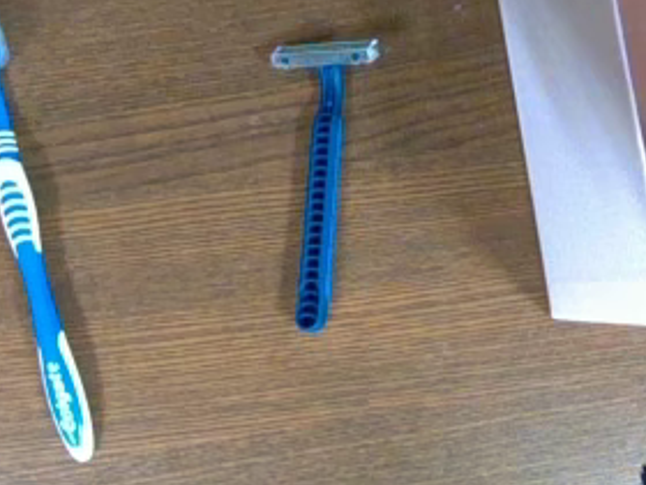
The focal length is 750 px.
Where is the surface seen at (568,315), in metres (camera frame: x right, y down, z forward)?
(0.089, 0.026, 0.277)

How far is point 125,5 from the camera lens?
11.90 inches

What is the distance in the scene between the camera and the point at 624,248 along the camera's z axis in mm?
223

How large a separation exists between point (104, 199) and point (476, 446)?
17.5cm

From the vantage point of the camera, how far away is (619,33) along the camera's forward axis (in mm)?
216

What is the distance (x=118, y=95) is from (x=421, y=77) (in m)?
0.125

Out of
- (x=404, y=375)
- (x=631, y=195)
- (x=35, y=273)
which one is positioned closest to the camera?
(x=631, y=195)

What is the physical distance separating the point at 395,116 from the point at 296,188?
51 millimetres

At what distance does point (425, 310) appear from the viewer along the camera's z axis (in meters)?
0.302

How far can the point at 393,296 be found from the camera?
30.2 cm

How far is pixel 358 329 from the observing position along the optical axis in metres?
0.300

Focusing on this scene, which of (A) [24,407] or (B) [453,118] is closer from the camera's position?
(A) [24,407]

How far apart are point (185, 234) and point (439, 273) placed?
0.102m

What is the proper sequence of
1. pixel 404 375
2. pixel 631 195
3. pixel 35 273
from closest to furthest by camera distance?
pixel 631 195 → pixel 35 273 → pixel 404 375

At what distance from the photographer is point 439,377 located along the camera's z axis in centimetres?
30.1

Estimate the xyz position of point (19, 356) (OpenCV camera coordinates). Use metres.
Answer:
(-0.117, 0.044, 0.288)

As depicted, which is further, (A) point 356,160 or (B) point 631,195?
(A) point 356,160

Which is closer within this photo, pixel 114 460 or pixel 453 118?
pixel 114 460

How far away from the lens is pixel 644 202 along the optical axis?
0.209m

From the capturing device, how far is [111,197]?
0.296 meters

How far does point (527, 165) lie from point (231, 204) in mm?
122

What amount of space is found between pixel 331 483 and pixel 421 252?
9.5 cm

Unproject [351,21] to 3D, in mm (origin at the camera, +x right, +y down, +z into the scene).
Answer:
(12, -93, 310)
